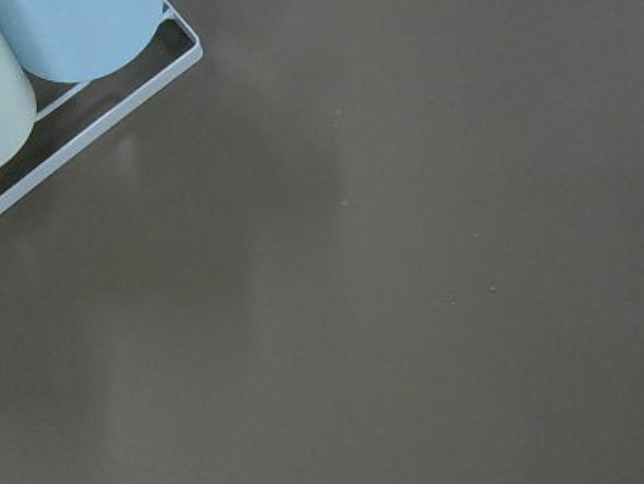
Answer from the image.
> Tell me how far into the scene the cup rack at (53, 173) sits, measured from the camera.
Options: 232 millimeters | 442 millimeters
442 millimeters
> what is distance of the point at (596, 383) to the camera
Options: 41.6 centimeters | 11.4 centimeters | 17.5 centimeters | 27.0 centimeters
41.6 centimeters
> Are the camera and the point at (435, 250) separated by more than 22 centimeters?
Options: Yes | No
Yes
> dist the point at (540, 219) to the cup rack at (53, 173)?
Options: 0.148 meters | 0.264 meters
0.264 meters
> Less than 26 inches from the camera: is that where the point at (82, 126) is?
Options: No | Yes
Yes
